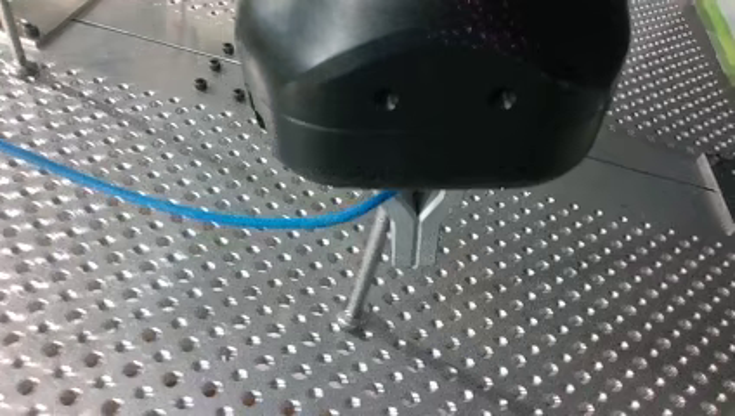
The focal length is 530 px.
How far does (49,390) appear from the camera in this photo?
0.818 feet

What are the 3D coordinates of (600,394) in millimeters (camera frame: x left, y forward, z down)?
(-132, 306, 101)

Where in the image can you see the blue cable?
(172,207)

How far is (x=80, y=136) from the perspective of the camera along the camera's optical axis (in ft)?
1.187

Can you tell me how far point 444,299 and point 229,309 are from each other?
130 millimetres

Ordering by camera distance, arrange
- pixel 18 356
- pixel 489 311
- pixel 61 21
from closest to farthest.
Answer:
pixel 18 356 → pixel 489 311 → pixel 61 21

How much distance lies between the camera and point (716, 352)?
34.6 centimetres

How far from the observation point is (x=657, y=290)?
37.2 cm

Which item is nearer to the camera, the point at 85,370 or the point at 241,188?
the point at 85,370

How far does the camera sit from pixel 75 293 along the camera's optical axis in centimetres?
28.7

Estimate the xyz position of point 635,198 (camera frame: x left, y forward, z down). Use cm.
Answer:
(-21.9, 44.0, -1.8)

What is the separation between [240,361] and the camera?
27.7cm

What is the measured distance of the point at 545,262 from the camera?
370mm

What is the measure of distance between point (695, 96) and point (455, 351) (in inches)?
18.61

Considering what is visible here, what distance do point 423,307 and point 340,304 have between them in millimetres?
52

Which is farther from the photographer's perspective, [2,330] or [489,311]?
[489,311]

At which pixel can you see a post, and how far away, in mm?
[368,267], 267 mm

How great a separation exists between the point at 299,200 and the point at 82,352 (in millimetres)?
158

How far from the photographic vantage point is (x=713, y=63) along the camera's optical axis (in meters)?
0.658
